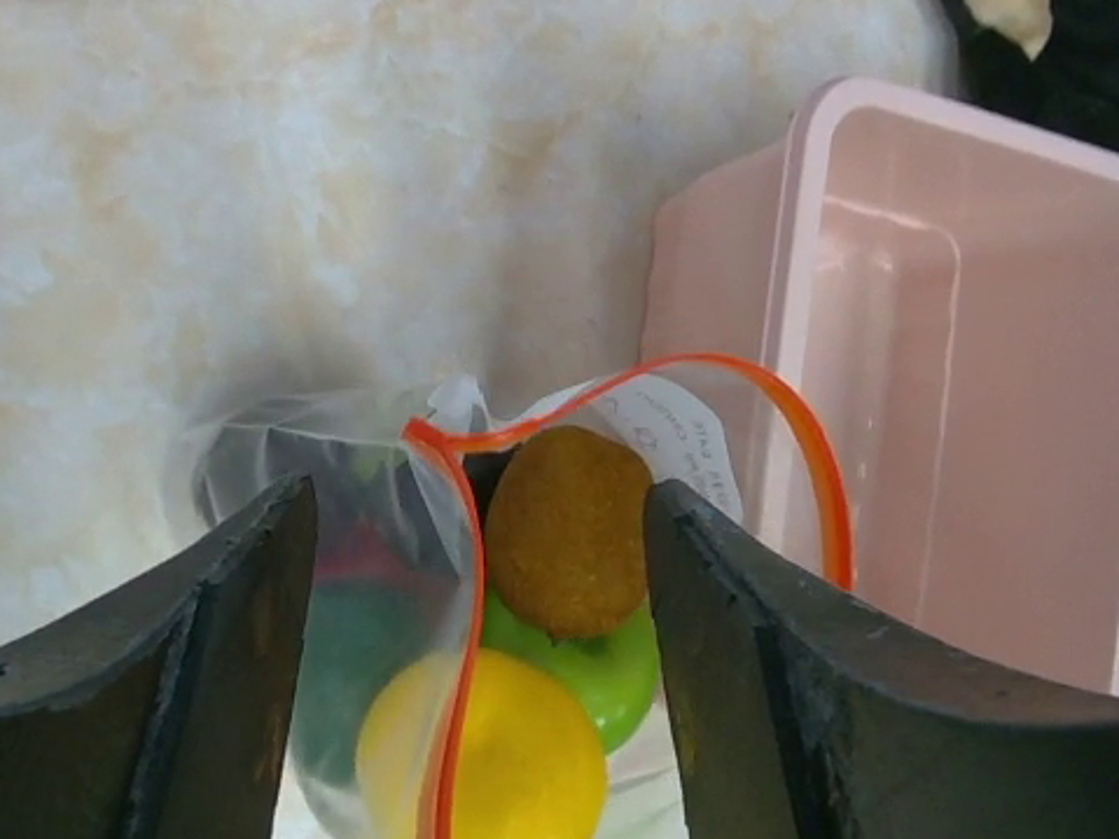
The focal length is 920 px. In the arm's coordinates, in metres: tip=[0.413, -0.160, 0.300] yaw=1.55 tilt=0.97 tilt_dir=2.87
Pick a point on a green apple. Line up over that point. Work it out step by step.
Green apple: pixel (613, 671)
Going straight down, the gripper lands at: (280, 459)
Gap right in the image ≈ 0.094 m
Gap up in the image ≈ -0.068 m
Image right, in the arm's axes = (cos(yaw), sin(yaw)) = (cos(1.55), sin(1.55)) = (0.021, 1.000)
Image up, in the arm's axes = (-sin(yaw), cos(yaw)) = (-1.000, 0.021)
Move = gap right × image right + gap up × image up = 0.094 × (0.021, 1.000) + (-0.068) × (-1.000, 0.021) = (0.070, 0.093) m
Goal = tip + move = (0.413, -0.160) + (0.070, 0.093) = (0.483, -0.067) m
Distance to move = √(0.070² + 0.093²) = 0.116 m
Lined up to begin with (within 0.02 m)? 0.116 ≥ 0.02, so no
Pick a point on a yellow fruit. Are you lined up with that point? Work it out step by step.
Yellow fruit: pixel (529, 772)
Going straight down, the gripper lands at: (280, 459)
Gap right in the image ≈ 0.050 m
Gap up in the image ≈ -0.084 m
Image right, in the arm's axes = (cos(yaw), sin(yaw)) = (cos(1.55), sin(1.55)) = (0.021, 1.000)
Image up, in the arm's axes = (-sin(yaw), cos(yaw)) = (-1.000, 0.021)
Move = gap right × image right + gap up × image up = 0.050 × (0.021, 1.000) + (-0.084) × (-1.000, 0.021) = (0.085, 0.048) m
Goal = tip + move = (0.413, -0.160) + (0.085, 0.048) = (0.498, -0.112) m
Distance to move = √(0.085² + 0.048²) = 0.098 m
Lined up (within 0.02 m)? 0.098 ≥ 0.02, so no
